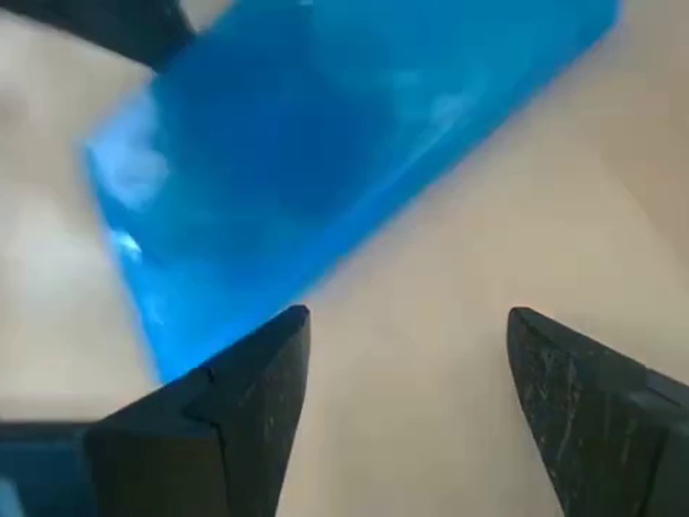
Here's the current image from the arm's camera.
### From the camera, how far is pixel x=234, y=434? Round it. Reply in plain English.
The photo places pixel x=234, y=434 at a depth of 6 centimetres.

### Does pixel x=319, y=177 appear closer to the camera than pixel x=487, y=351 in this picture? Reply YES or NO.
NO

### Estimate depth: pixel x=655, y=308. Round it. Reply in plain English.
Along the camera's viewing axis, pixel x=655, y=308 is 10 centimetres out.

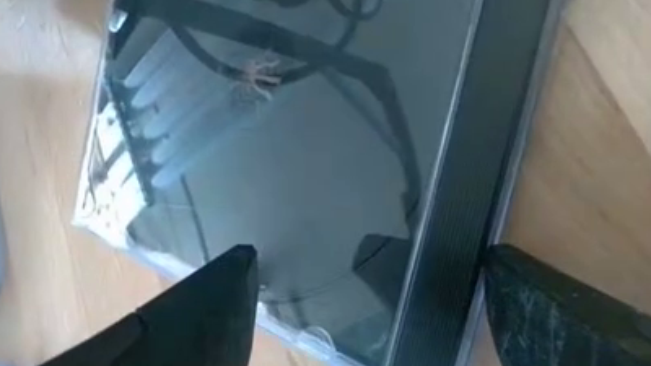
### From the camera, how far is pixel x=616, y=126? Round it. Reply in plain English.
The photo places pixel x=616, y=126 at a depth of 10 centimetres.

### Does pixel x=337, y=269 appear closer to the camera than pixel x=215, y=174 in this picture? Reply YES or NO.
YES

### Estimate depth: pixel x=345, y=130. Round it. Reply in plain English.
Along the camera's viewing axis, pixel x=345, y=130 is 12 centimetres out.

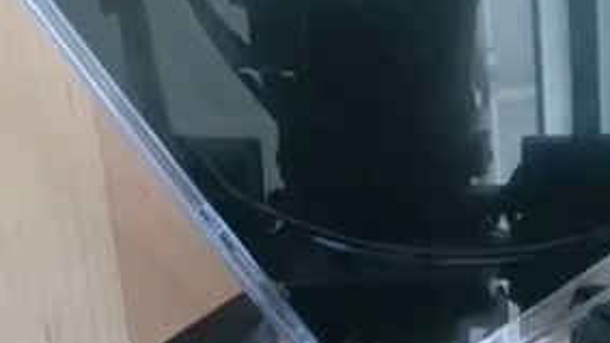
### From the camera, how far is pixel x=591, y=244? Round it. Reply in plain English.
The photo places pixel x=591, y=244 at a depth of 10 centimetres.

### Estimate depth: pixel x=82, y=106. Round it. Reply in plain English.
Along the camera's viewing axis, pixel x=82, y=106 is 10 centimetres out.

